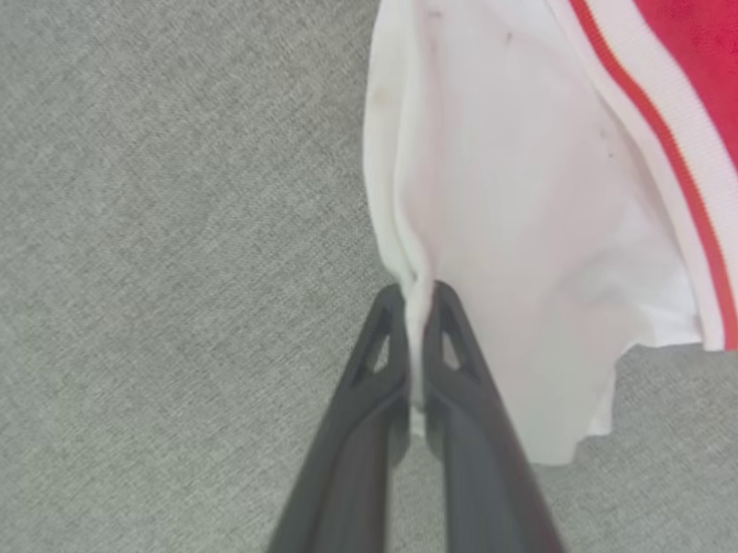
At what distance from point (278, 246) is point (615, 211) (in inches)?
3.72

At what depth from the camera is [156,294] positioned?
0.557 feet

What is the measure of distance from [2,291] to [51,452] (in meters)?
0.055

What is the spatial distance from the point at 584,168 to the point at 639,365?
0.057 m

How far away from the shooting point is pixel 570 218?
139 mm

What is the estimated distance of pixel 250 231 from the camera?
16.0 centimetres

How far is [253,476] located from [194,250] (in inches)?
2.84

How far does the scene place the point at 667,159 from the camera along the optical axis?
0.429 feet

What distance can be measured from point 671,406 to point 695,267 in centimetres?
4.0

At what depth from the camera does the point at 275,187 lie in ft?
0.511

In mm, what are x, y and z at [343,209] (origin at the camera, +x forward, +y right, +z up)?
(152, -7, 19)

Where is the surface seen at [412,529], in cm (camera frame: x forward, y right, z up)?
(16.5, 1.3, -7.8)

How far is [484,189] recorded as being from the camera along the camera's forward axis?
139 millimetres

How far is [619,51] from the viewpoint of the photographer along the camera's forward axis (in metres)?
0.129

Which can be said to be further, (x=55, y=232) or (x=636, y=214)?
(x=55, y=232)

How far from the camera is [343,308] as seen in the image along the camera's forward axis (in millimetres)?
157

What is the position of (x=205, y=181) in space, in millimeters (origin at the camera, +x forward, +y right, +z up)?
(161, -47, 27)

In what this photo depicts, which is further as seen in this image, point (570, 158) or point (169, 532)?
point (169, 532)

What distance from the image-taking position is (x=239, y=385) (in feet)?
0.553

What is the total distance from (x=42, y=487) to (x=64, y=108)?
12.5 cm

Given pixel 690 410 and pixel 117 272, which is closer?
pixel 690 410
